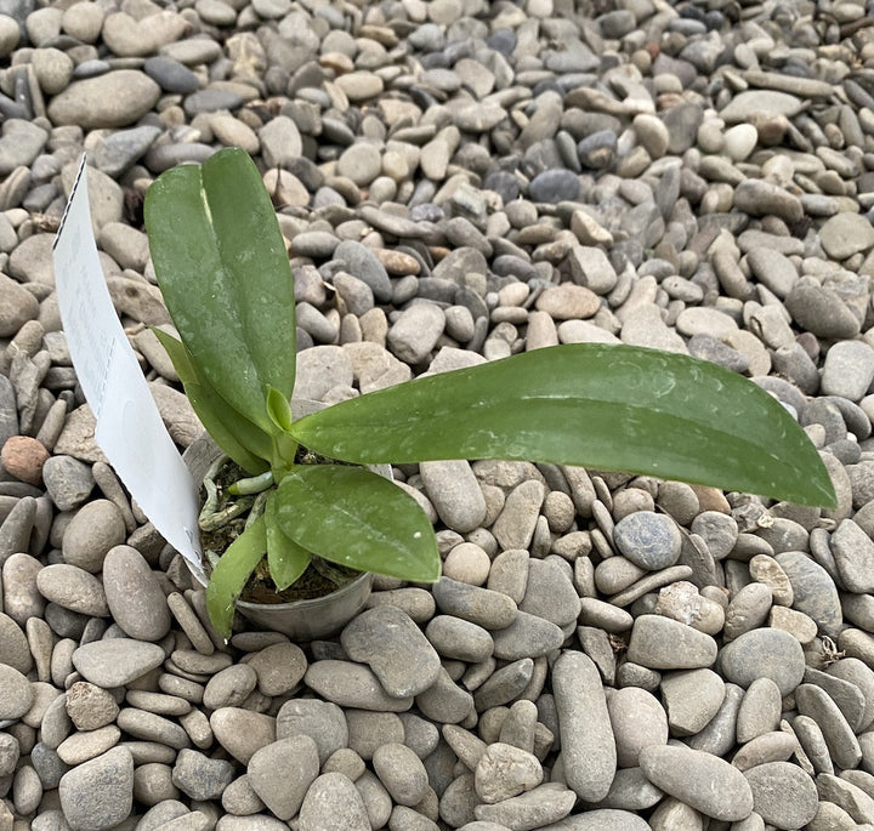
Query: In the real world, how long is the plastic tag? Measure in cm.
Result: 13 centimeters
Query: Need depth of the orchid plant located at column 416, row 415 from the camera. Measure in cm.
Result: 42 centimeters
